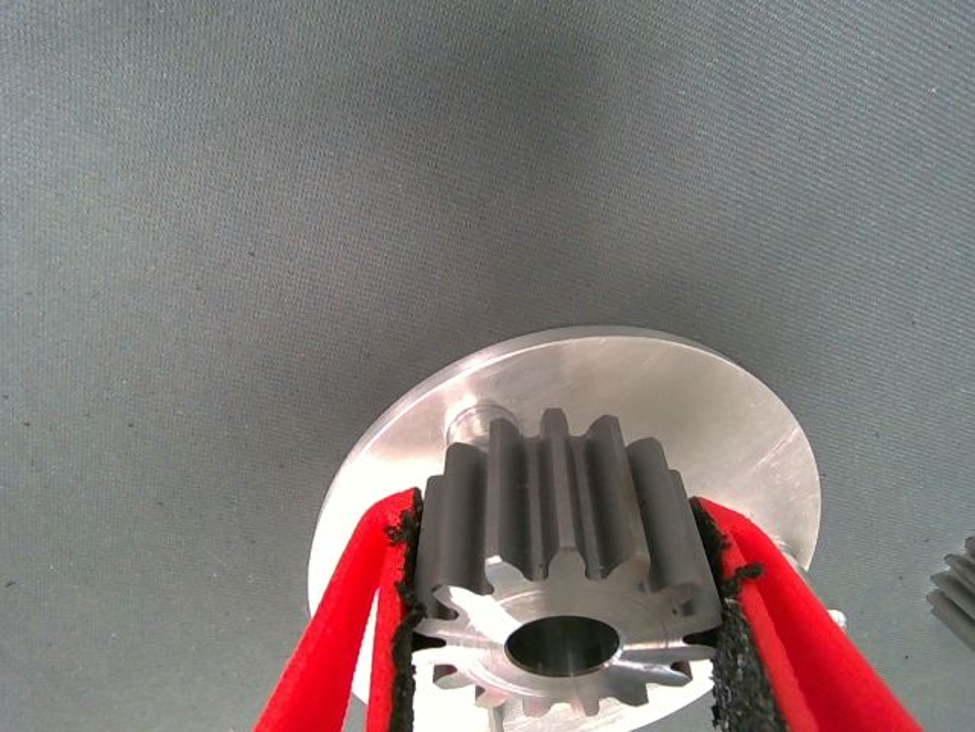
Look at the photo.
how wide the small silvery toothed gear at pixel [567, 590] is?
Probably around 1.5 inches.
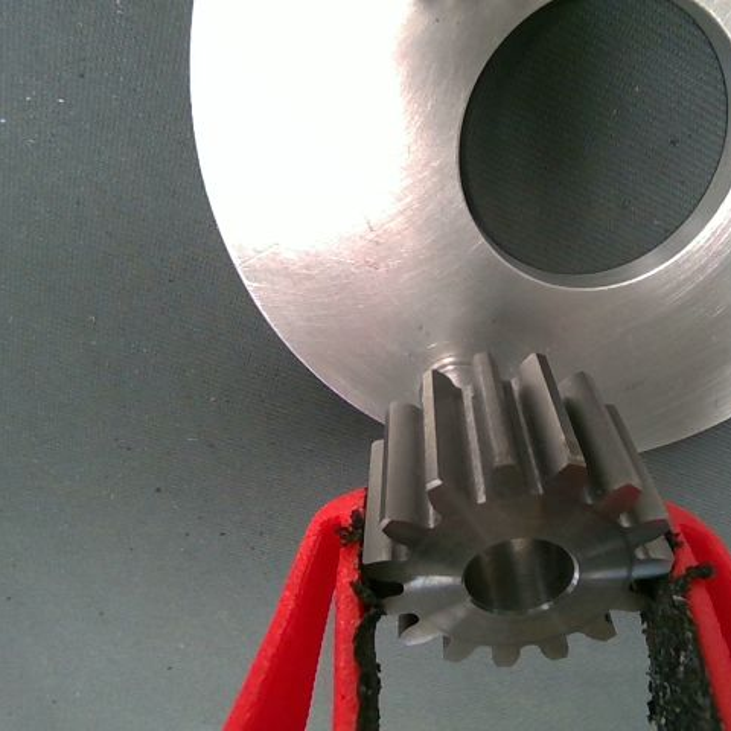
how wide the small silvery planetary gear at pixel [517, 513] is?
Probably around 1.5 inches.
